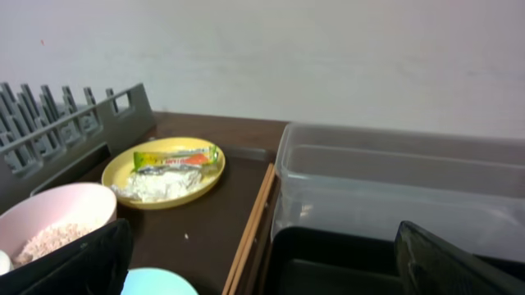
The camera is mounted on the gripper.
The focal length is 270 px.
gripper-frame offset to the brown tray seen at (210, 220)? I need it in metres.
0.065 m left, 0.158 m down, 0.200 m forward.
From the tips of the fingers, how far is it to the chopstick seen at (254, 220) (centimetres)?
25.2 cm.
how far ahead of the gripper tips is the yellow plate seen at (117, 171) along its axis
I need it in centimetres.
29.3 cm.
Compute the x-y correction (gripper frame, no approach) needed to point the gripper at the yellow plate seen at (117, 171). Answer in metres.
0.229 m left, 0.141 m down.
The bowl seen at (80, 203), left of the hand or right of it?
Left.
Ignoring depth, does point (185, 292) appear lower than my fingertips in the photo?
Yes.
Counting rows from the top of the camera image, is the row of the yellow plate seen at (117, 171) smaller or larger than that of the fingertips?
Smaller.
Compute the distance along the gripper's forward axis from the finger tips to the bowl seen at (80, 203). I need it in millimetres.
196 mm.
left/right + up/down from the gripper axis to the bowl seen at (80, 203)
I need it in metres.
0.225 m left, 0.131 m down.
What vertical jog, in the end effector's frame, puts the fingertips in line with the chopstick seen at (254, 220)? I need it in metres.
0.155 m down.
